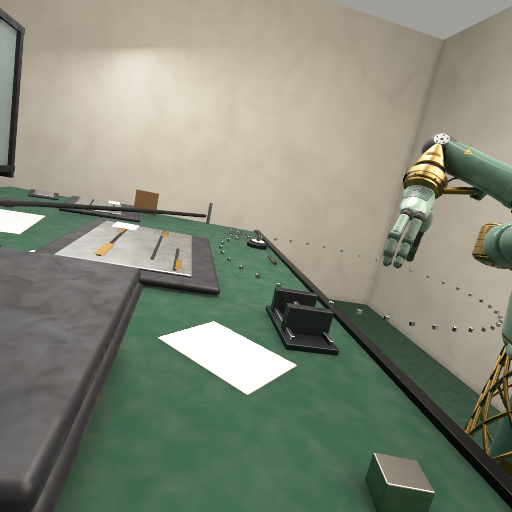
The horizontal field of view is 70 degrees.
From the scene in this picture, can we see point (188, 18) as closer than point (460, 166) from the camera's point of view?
No

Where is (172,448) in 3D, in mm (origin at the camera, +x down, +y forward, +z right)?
(230, 434, -100)

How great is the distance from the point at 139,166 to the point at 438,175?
309.3 cm

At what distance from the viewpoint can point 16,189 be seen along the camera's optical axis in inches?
78.32

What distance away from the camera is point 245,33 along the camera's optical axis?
10.333ft

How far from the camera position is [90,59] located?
3002 mm

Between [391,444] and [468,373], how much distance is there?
245.1cm

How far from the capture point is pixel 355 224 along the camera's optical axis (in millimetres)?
3746

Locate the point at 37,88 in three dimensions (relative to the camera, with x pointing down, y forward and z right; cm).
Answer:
(-137.5, 298.8, -179.4)

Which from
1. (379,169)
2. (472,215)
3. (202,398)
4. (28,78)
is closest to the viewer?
(202,398)

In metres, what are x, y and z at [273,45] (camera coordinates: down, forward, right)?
(-1.857, 3.210, 0.154)

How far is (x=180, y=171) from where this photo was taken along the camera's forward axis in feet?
10.932

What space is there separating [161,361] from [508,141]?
2.891 metres

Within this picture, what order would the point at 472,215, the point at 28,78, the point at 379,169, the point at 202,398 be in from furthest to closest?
the point at 379,169 > the point at 28,78 > the point at 472,215 > the point at 202,398

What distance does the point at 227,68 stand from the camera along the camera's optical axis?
3.192 meters

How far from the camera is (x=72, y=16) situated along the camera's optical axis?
2.910 metres

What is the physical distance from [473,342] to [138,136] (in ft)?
10.221

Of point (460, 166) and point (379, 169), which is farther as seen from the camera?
point (379, 169)

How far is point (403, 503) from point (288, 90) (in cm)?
342.5

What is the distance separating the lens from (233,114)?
129.58 inches

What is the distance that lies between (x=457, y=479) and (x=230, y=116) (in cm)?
324.8

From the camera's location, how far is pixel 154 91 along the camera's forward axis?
10.297ft
